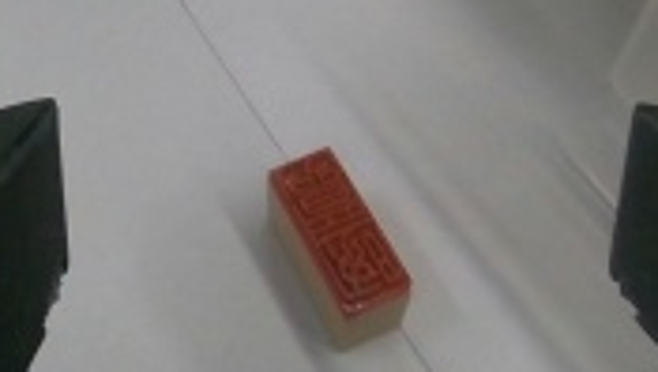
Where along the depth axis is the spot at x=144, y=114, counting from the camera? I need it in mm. 204 millimetres
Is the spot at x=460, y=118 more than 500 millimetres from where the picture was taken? no
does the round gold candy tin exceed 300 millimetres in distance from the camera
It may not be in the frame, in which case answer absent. absent
